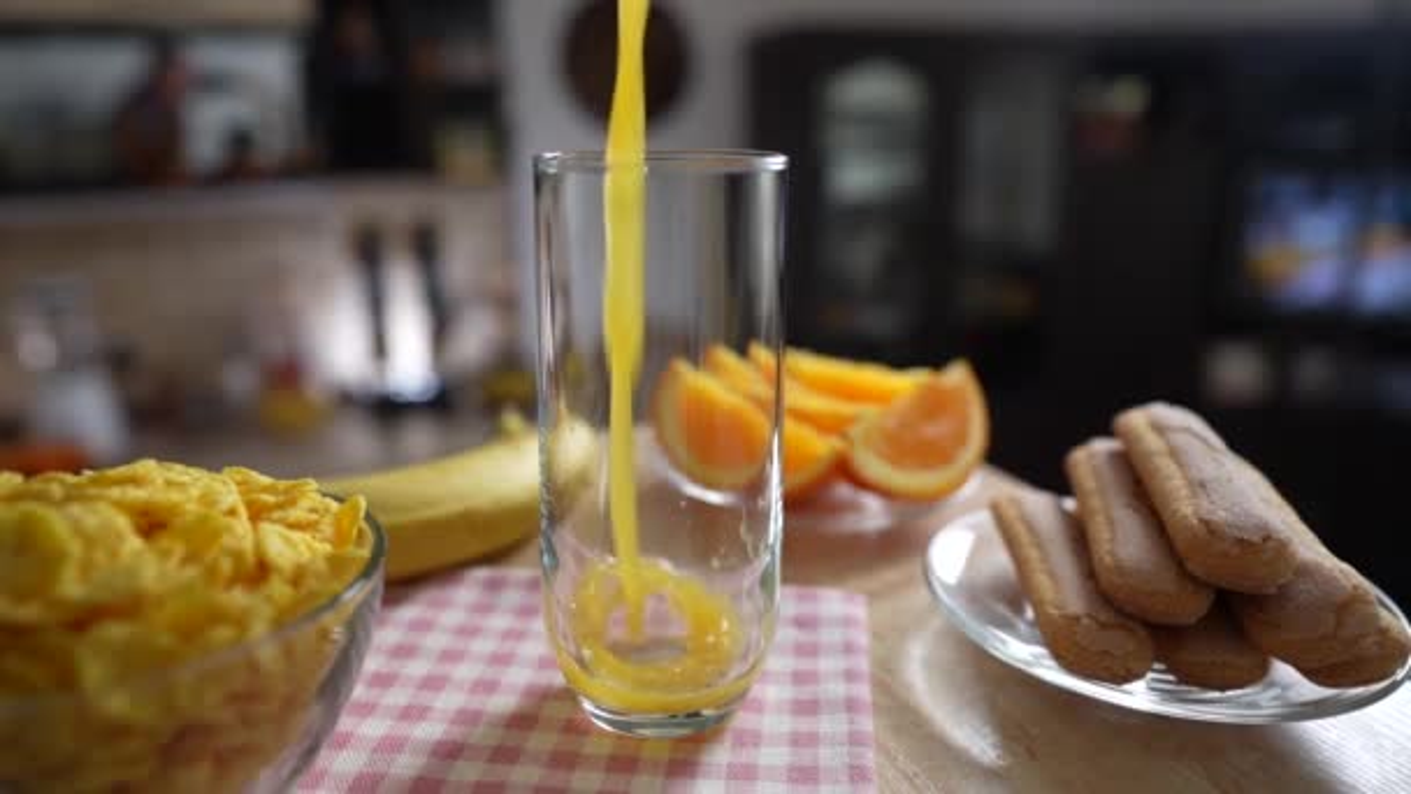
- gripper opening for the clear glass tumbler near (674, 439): 2.7 in
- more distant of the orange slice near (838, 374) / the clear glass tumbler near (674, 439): the orange slice
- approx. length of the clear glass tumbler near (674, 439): 6.5 in
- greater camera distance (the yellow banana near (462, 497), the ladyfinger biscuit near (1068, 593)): the yellow banana
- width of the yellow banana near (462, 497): 1.5 in
